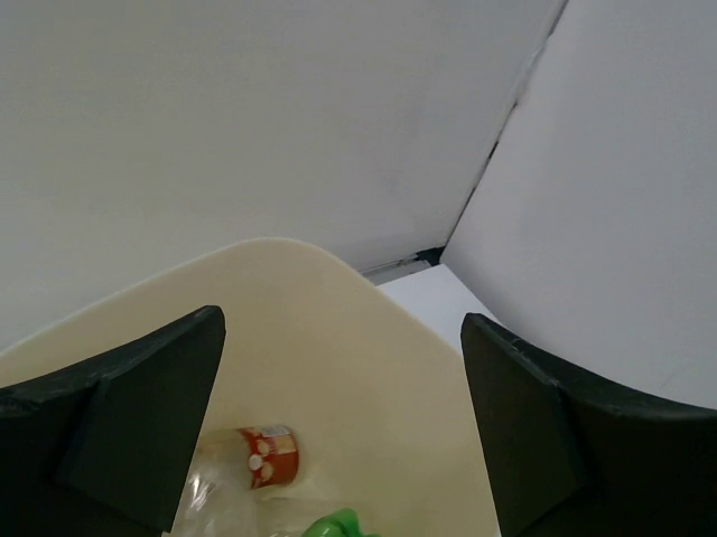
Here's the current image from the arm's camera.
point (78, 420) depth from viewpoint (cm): 7.5
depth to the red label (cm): 35.4
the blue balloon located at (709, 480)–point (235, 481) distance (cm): Not in view
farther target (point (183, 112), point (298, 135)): point (298, 135)
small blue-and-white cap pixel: Not in view
